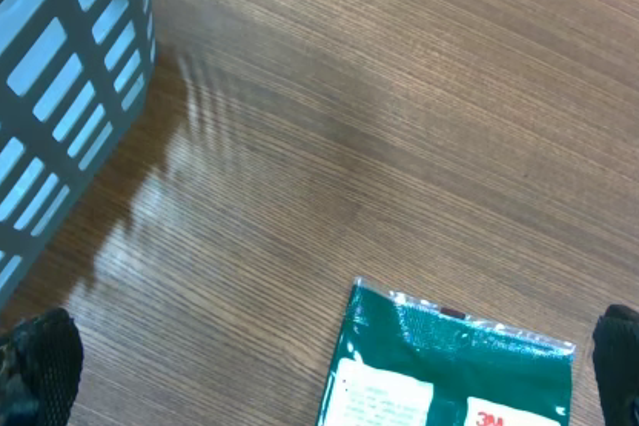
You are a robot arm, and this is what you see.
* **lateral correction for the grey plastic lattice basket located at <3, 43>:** Left 99mm
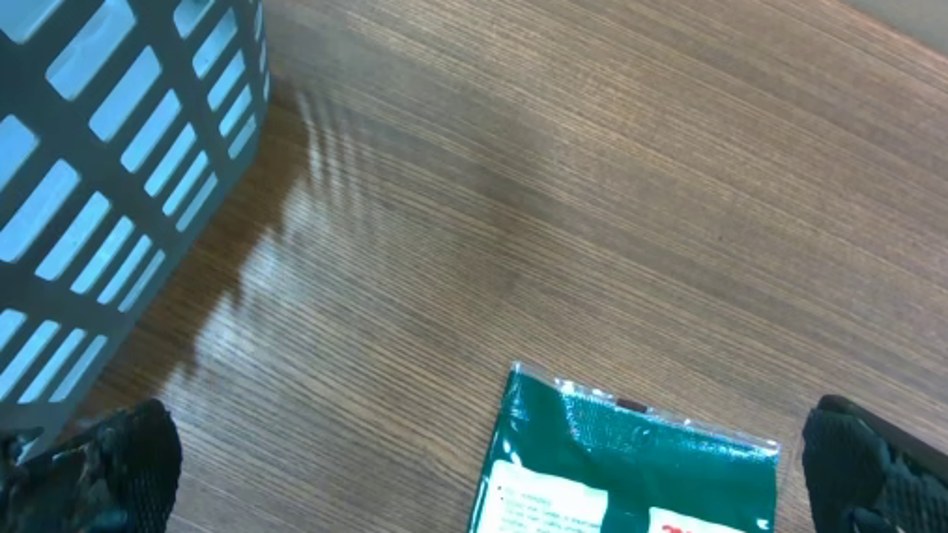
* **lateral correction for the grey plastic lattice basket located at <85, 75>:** Left 99mm
